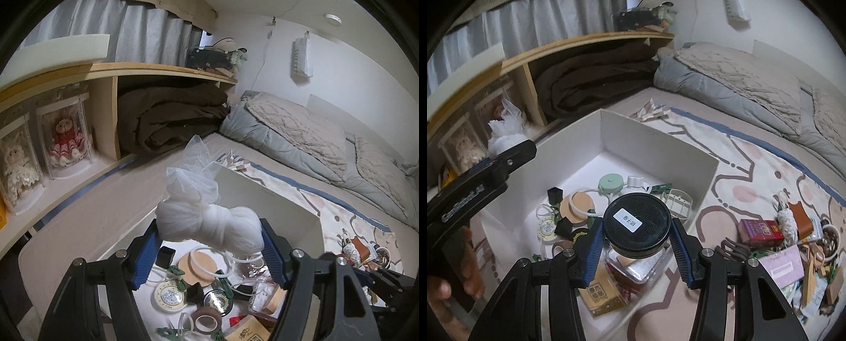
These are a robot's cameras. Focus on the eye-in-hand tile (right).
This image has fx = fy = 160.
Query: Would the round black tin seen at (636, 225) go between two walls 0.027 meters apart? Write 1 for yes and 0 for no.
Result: 0
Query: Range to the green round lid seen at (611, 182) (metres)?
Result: I'd estimate 0.31 meters.
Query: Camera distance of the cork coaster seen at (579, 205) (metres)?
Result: 0.28 meters, roughly.
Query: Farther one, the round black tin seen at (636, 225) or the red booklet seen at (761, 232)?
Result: My answer is the red booklet.
